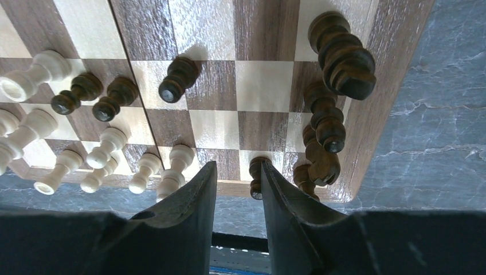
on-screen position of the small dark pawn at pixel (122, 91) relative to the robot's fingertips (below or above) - Above
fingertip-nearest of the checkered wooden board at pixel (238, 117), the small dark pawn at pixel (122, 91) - The checkered wooden board
